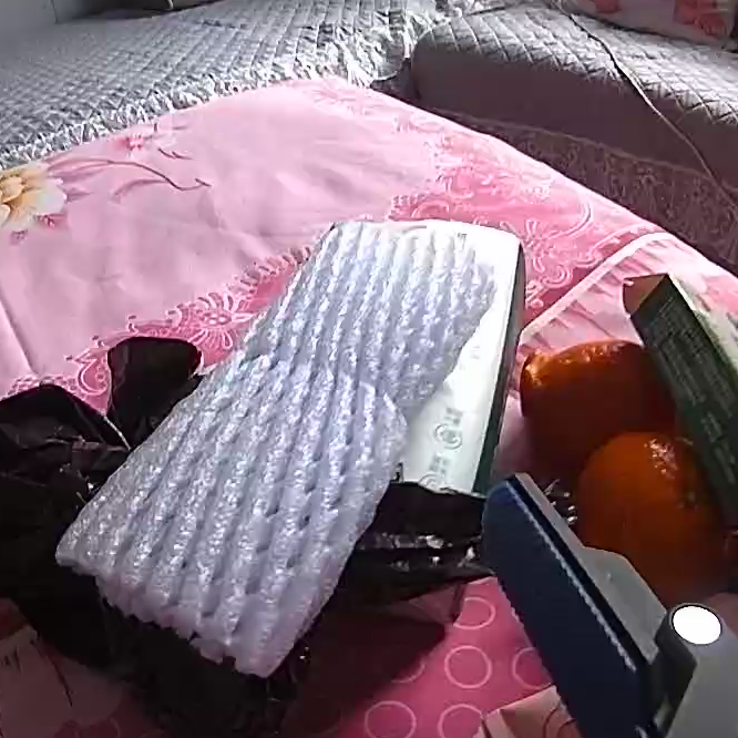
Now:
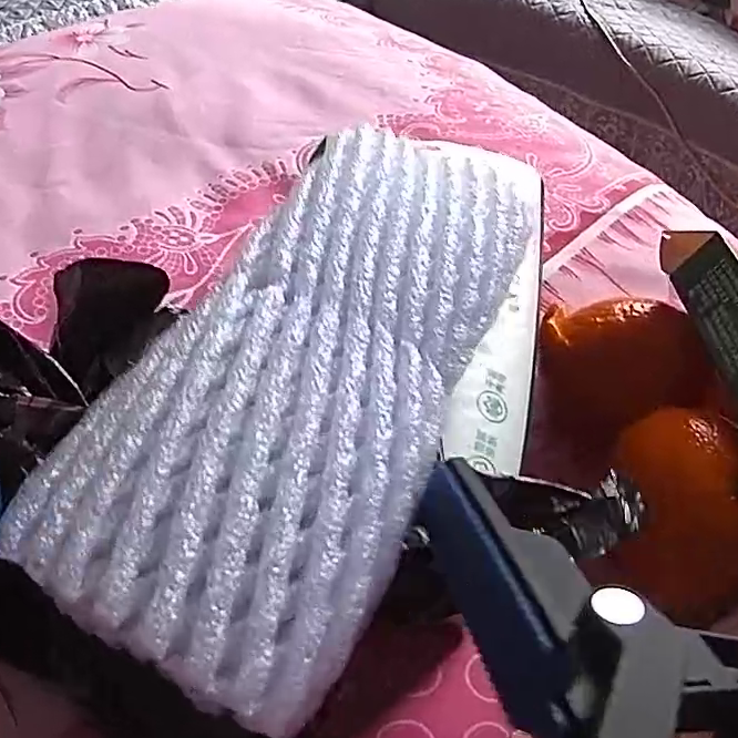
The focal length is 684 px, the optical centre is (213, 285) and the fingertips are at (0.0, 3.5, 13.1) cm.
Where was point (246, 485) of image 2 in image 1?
[228, 488]
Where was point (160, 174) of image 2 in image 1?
[202, 264]
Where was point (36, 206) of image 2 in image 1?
[96, 297]
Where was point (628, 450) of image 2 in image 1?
[594, 470]
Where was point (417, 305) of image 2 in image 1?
[373, 355]
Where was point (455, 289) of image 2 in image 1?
[408, 340]
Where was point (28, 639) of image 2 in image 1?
[89, 632]
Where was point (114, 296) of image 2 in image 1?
[154, 368]
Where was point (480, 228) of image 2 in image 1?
[434, 290]
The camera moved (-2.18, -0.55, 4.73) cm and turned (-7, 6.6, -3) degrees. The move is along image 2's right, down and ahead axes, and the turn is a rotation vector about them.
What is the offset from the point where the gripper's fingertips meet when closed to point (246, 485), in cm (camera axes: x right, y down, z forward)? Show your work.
Match in image 1: (228, 488)
Lens distortion: small
With the camera's turn undone = (228, 488) rotated by (7, -6.6, 3) degrees = (141, 399)
Shift in x = 141 - 246 = -105 px
Pixels from centre = 141 - 213 = -72 px
Depth = (focal length * move right - pixels from centre * move ahead) / shift = (684 * (-2.18) - (-72) * 4.73) / (-105) = (-1491.12 - (-340.56)) / (-105) = -1150.56 / (-105) = 11.0 cm
Right of the camera = (x - centre x) * depth / focal length = (246 - 213) * 11.0 / 684 = 0.5 cm
Down from the camera = (y - centre y) * depth / focal length = (485 - 285) * 11.0 / 684 = 3.2 cm
From the fingertips = (right, down, depth) - fingertips = (0.5, 3.2, 11.0) - (0.0, 3.5, 13.1) = (0.5, -0.3, -2.1) cm
Would closing now pinch that exact spot? yes
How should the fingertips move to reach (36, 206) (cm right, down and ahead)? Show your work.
Match in image 1: (96, 297)
Lens distortion: too large to triangulate
Estimated depth: about 32.0 cm
Right of the camera: about -8.6 cm
Down from the camera: about -3.8 cm
From the fingertips = (right, down, depth) - fingertips = (-8.6, -3.8, 32.0) - (0.0, 3.5, 13.1) = (-8.6, -7.3, 18.9) cm
Would closing now pinch that exact spot? no
